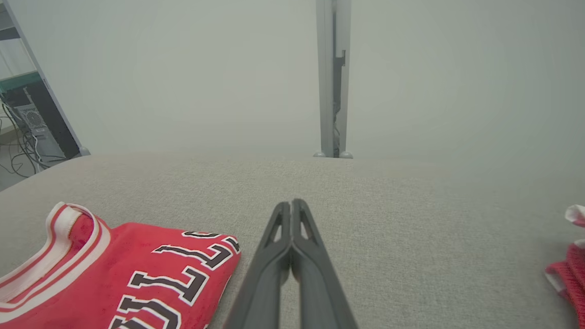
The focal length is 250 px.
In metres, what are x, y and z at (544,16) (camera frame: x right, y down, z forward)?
(0.484, -0.286, 0.485)

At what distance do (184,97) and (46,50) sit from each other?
520mm

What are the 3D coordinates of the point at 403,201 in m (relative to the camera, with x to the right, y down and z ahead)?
(0.134, 0.045, 0.304)

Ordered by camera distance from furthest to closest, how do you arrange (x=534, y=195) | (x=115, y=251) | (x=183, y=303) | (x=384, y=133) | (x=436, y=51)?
1. (x=384, y=133)
2. (x=436, y=51)
3. (x=534, y=195)
4. (x=115, y=251)
5. (x=183, y=303)

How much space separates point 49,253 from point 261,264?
0.944 ft

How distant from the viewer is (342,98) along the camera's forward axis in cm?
66.9

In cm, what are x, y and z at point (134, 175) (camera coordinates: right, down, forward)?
(-27.6, 1.9, 43.1)

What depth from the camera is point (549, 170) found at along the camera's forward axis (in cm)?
59.4

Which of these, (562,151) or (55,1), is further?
(55,1)

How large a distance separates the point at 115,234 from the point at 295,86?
55.1 centimetres

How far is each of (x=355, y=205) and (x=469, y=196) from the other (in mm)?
142

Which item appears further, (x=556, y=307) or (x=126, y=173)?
(x=126, y=173)

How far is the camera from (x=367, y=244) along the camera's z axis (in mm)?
243

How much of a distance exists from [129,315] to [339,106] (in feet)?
2.06

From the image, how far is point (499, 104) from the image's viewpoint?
57.1cm

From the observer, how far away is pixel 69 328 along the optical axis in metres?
0.16

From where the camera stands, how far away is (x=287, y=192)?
13.07 inches

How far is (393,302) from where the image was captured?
190mm

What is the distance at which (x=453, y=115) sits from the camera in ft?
2.00

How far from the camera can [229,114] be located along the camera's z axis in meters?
0.76

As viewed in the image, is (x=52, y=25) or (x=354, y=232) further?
(x=52, y=25)

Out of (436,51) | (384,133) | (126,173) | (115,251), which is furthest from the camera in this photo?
(384,133)

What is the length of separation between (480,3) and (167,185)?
672mm
